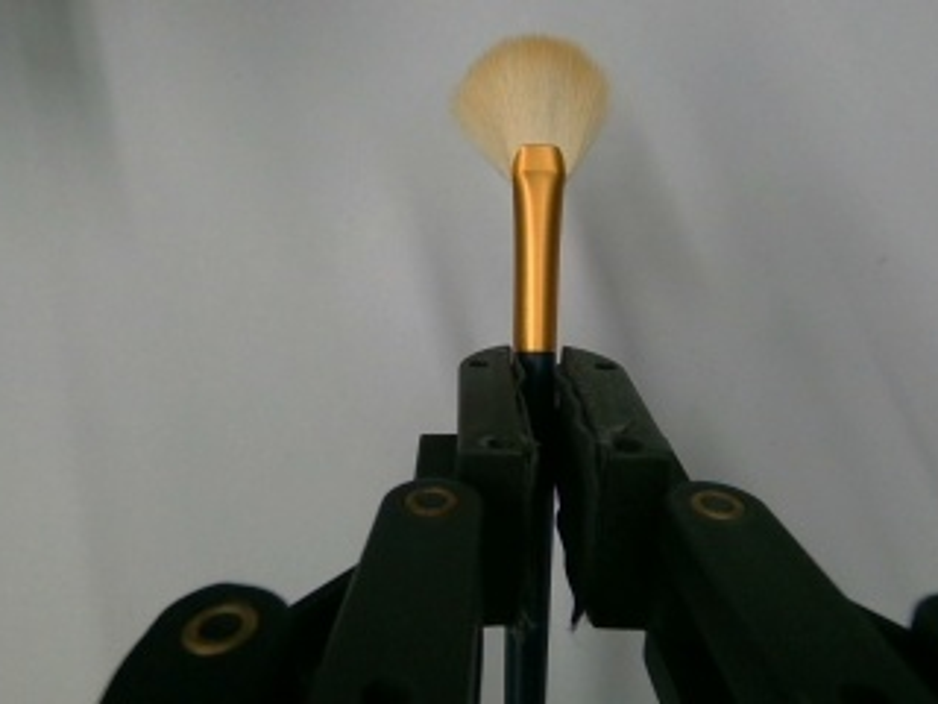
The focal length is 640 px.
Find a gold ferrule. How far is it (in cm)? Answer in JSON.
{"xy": [537, 171], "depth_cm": 8.8}
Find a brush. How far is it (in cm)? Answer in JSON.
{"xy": [534, 92], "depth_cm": 8.9}
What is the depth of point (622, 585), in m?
0.072
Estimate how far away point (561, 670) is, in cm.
12.1
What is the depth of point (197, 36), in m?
0.182
